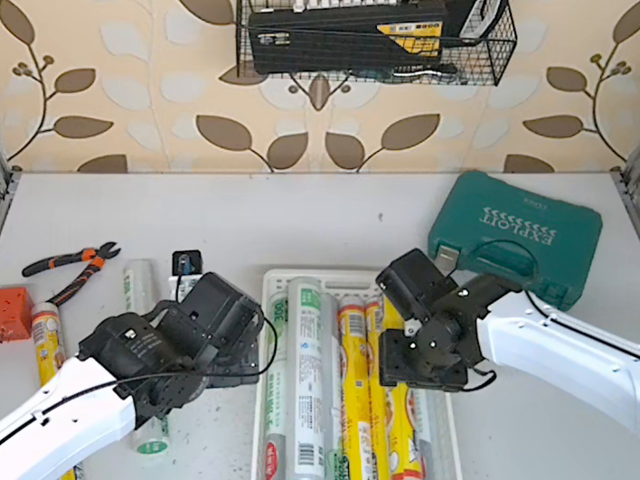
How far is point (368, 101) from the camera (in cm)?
113.8
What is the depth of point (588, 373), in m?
0.538
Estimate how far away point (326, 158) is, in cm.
124.1
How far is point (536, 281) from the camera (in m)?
1.016
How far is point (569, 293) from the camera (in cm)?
100.9
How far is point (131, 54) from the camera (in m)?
1.067
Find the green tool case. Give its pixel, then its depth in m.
(486, 225), 1.091 m
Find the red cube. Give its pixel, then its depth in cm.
(6, 314), 98.2 cm
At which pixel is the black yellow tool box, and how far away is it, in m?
(415, 25), 0.823 m
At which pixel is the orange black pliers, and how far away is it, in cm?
(96, 257), 109.5 cm
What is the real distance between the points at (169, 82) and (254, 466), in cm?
63.4
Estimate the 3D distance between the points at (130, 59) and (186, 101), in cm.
12.1
